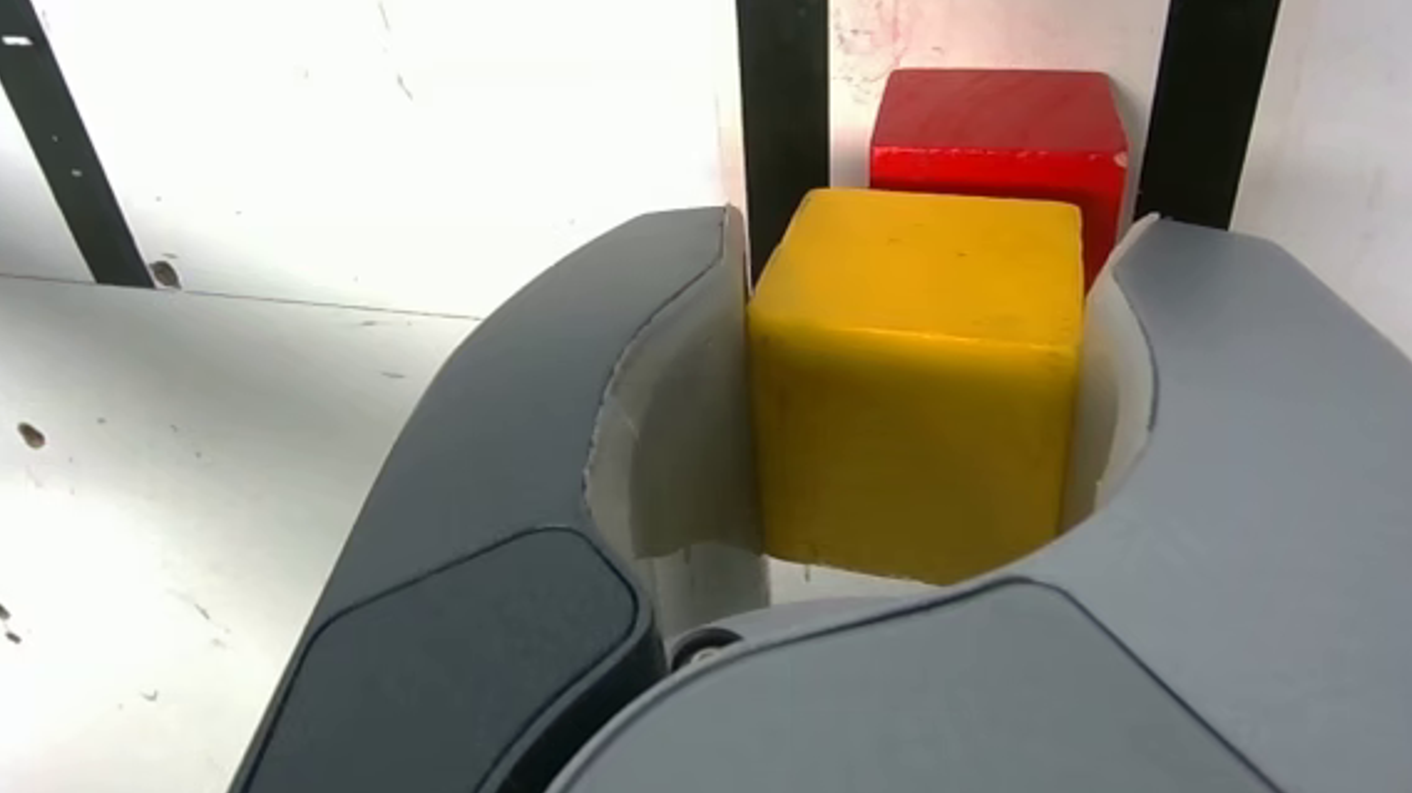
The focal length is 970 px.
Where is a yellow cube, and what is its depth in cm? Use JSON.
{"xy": [913, 324], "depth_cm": 11.4}
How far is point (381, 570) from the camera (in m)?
0.073
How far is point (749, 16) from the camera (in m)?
0.189
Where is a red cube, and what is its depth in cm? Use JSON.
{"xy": [995, 132], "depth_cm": 16.1}
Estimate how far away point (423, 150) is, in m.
0.222
